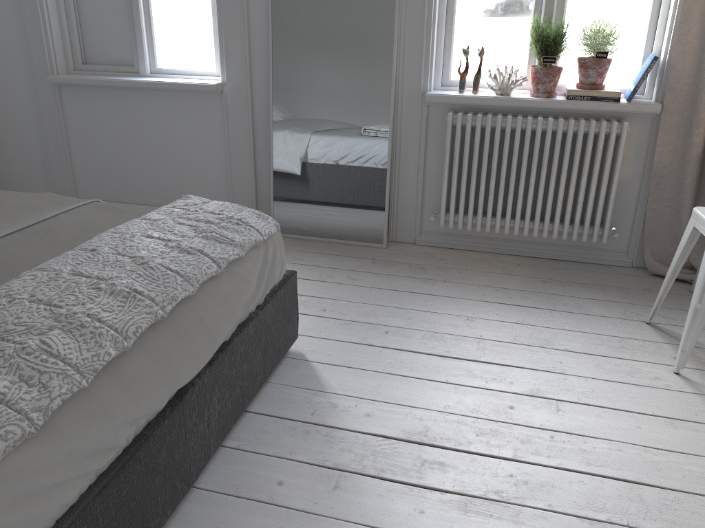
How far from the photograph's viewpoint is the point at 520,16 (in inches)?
117

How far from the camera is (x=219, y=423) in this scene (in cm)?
172

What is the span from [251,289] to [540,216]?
6.30 ft

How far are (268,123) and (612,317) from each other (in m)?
2.03

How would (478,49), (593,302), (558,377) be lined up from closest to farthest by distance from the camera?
(558,377) → (593,302) → (478,49)

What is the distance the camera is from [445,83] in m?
3.16

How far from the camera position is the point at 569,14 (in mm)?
2919

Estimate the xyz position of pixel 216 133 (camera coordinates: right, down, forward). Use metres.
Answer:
(-0.78, -0.74, 3.50)

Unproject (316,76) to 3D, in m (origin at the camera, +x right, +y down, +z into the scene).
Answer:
(-0.19, -0.96, 3.16)

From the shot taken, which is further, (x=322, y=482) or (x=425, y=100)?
(x=425, y=100)

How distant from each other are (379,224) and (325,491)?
6.12 feet

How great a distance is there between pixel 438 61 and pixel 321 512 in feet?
7.61

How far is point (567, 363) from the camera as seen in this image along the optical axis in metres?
2.25

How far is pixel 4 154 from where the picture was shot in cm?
395

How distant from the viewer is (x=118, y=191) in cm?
382

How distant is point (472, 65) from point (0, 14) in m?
2.76

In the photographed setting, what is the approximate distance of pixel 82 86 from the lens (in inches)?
141

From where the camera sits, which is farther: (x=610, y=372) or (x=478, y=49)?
(x=478, y=49)

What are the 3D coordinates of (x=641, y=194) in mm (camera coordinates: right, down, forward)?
(1418, -333, 2997)

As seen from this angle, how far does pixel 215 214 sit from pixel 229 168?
65.9 inches

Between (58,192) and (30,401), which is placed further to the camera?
(58,192)

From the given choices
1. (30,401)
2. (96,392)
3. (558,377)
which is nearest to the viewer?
(30,401)

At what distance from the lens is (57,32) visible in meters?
3.57
